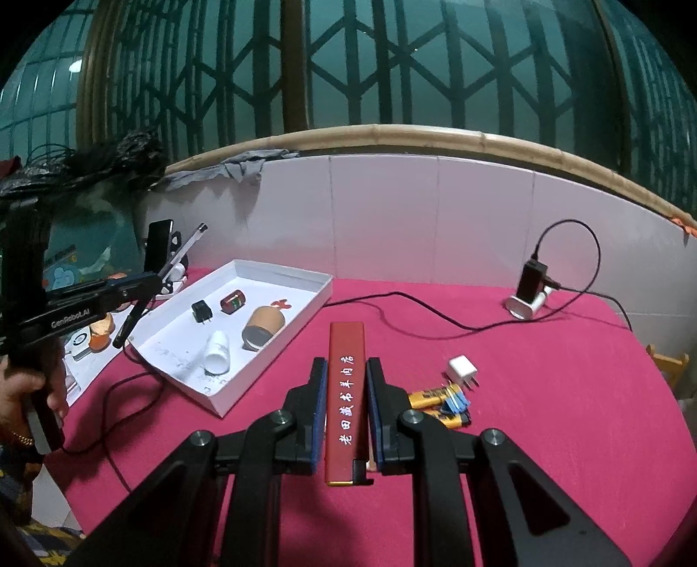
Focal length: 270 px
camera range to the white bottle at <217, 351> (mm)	304
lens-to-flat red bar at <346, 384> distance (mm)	102
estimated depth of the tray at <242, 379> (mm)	286
